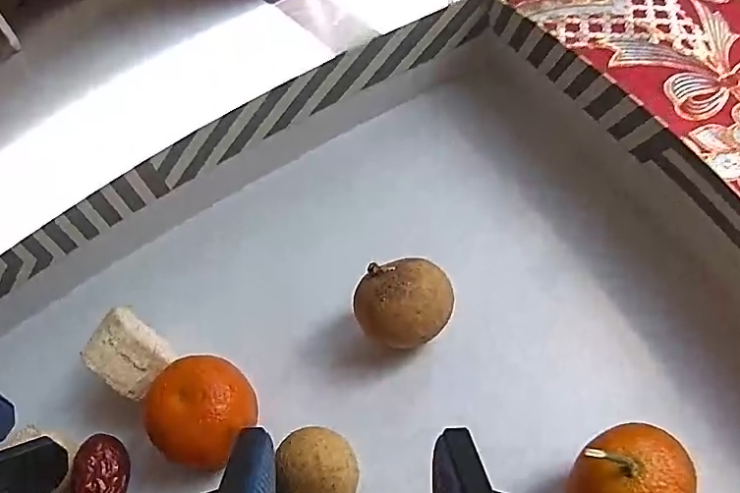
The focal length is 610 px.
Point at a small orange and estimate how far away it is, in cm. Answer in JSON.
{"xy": [199, 406], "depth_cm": 16.3}
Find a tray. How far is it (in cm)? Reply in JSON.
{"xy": [619, 291], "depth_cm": 17.2}
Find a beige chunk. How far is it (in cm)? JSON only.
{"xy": [122, 349], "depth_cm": 18.0}
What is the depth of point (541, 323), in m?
0.175
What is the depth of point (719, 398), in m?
0.146
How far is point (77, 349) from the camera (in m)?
0.221
